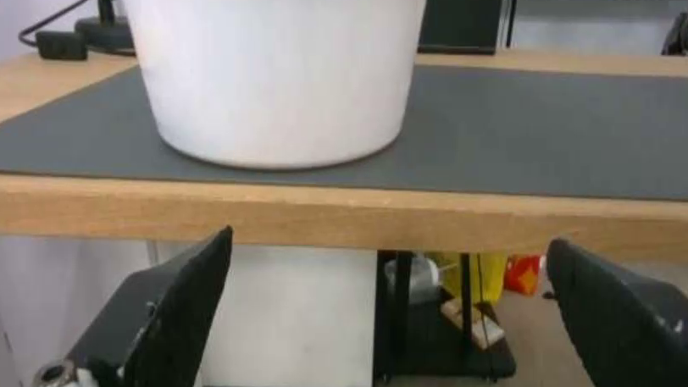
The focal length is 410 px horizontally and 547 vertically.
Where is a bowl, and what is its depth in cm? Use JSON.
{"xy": [276, 57], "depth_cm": 23.7}
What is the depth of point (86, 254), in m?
1.011
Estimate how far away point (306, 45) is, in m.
0.237
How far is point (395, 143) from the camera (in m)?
0.327
